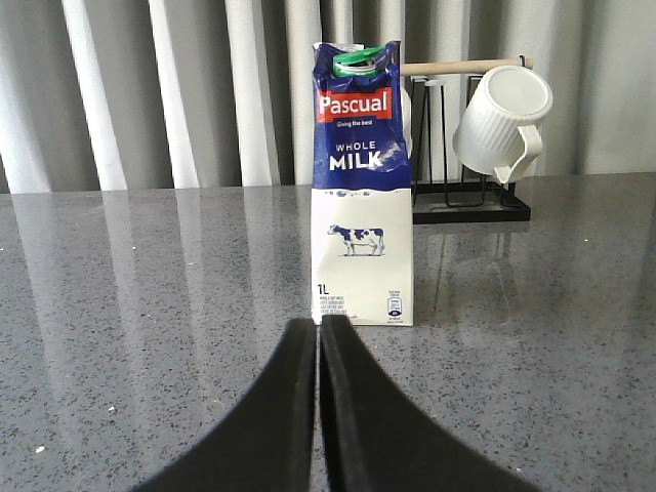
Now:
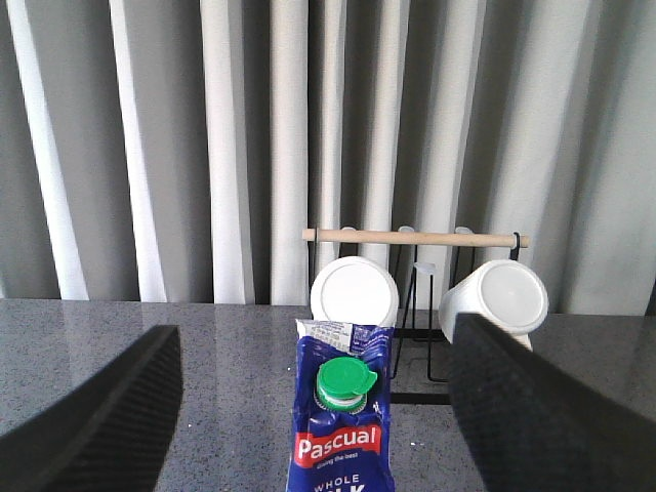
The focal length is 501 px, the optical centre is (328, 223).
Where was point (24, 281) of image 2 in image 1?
[67, 177]
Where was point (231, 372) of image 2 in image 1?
[261, 217]
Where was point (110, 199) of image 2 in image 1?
[141, 87]
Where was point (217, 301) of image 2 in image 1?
[245, 183]
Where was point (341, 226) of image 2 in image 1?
hidden
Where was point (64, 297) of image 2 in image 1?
[104, 187]
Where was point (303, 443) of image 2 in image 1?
[324, 99]
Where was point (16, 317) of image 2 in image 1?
[63, 200]
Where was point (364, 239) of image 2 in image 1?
hidden
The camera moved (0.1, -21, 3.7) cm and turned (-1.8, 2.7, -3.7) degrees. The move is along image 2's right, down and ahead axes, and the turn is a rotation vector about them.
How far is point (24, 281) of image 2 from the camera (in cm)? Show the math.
Match in image 1: (67, 177)
Lens distortion: small
Corrected for the turn = (67, 177) rotated by (1.8, -2.7, 3.7) degrees = (39, 142)
Disparity in y = 142 - 281 = -139 px
Pixels from centre = 142 - 223 = -81 px
Depth = (focal length · move down - pixels from centre · move ahead) / disparity = (501 · (-21) - (-81) · 3.7) / (-139) = (-10521 - (-299.7)) / (-139) = -10221.3 / (-139) = 73.5 cm
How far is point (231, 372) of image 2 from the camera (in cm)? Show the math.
Match in image 1: (261, 217)
Lens distortion: small
Corrected for the turn = (261, 217) rotated by (1.8, -2.7, 3.7) degrees = (238, 196)
Disparity in y = 196 - 372 = -176 px
Pixels from centre = 196 - 223 = -27 px
Depth = (focal length · move down - pixels from centre · move ahead) / disparity = (501 · (-21) - (-27) · 3.7) / (-176) = (-10521 - (-99.9)) / (-176) = -10421.1 / (-176) = 59.2 cm
